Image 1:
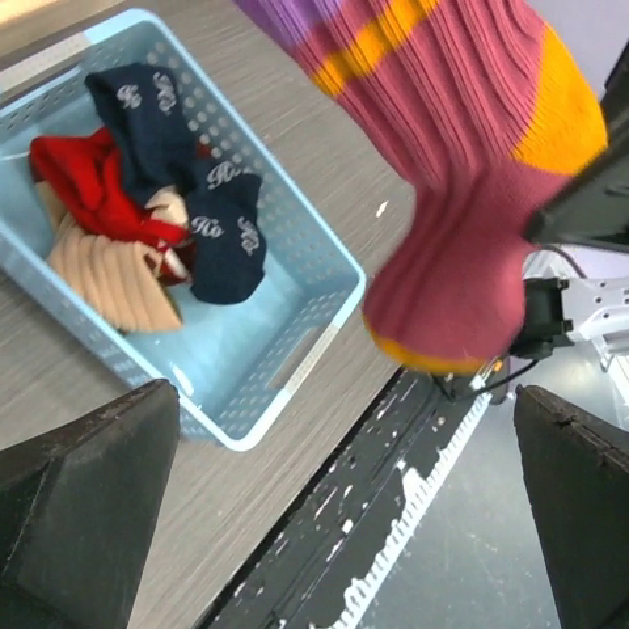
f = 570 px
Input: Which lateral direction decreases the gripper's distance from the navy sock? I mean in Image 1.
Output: left
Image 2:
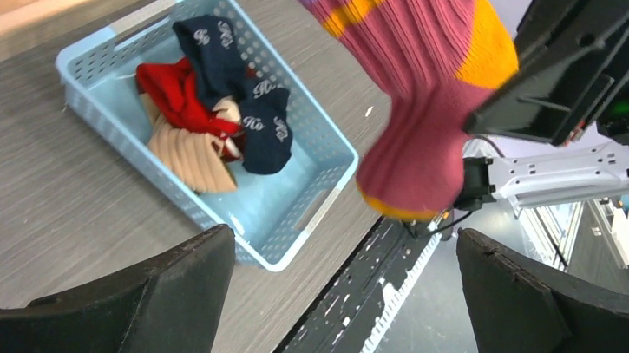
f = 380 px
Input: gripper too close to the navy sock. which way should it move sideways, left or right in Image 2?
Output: right
